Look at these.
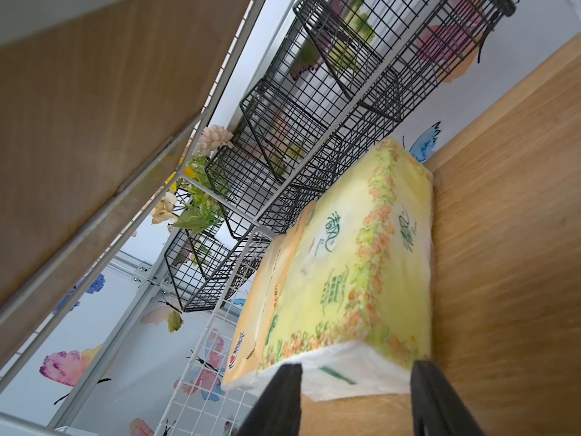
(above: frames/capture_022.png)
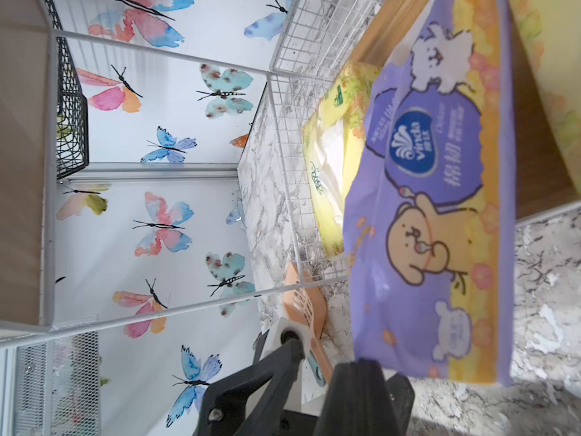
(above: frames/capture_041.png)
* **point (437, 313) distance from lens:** 8.2 centimetres
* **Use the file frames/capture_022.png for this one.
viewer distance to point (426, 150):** 43.3 centimetres
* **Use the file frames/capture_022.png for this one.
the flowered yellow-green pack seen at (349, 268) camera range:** 13.3 centimetres
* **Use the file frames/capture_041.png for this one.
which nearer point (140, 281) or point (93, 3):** point (93, 3)
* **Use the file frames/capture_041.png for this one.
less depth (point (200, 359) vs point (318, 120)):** point (318, 120)
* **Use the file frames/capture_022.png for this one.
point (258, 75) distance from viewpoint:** 39.1 centimetres
